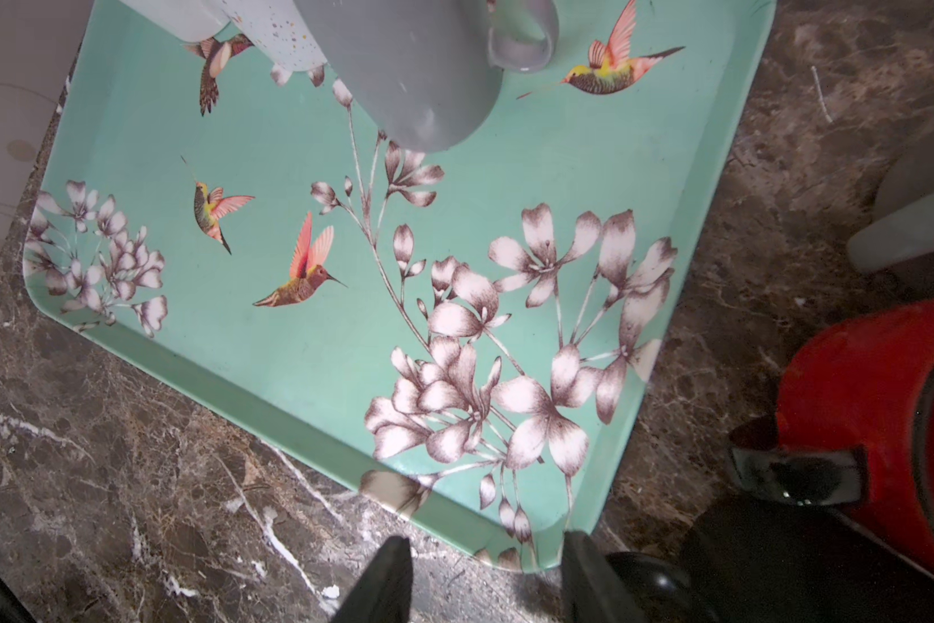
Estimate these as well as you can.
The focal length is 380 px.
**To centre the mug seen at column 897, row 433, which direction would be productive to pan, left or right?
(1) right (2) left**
1

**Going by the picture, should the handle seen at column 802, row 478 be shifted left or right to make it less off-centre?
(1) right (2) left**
2

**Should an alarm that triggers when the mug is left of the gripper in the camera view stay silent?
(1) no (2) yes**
2

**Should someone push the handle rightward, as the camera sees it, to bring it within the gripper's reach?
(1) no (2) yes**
1

